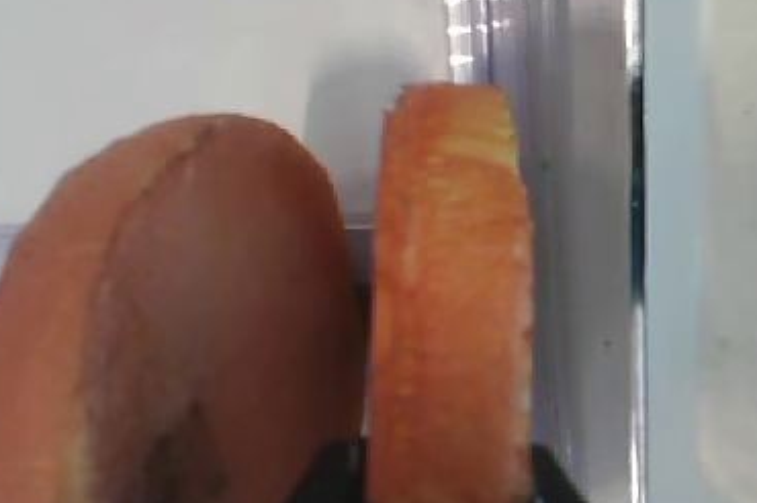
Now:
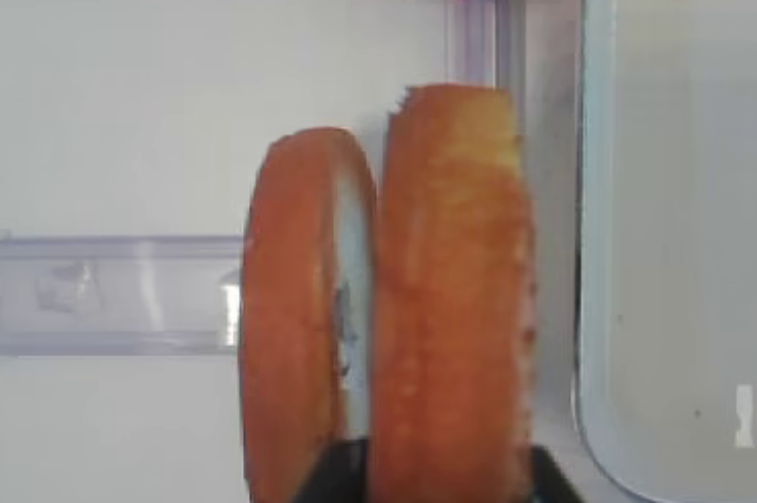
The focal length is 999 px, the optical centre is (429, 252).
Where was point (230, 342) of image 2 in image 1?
hidden
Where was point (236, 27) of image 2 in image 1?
out of view
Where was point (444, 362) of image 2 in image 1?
moved
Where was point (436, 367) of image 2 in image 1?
moved
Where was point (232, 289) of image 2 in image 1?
hidden
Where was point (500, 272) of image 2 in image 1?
moved
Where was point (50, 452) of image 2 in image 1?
out of view
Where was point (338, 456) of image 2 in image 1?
on the gripper
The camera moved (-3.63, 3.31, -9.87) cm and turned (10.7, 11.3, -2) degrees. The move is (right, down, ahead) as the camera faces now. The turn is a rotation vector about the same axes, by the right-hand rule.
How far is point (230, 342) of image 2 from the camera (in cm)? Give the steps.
Same point in image 1: hidden, so can't triangulate
Depth ≈ 29.0 cm
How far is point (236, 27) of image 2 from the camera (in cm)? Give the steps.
Same point in image 1: out of view, so can't triangulate
Depth ≈ 28.1 cm
